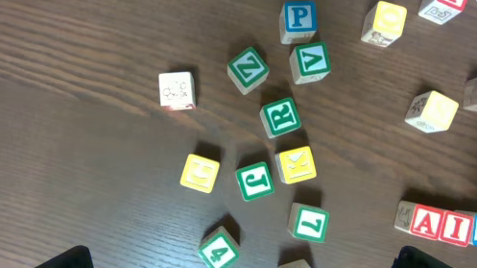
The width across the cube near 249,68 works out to 0.034 m.
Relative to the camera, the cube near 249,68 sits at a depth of 0.293 m.
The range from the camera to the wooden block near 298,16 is 0.296 m.
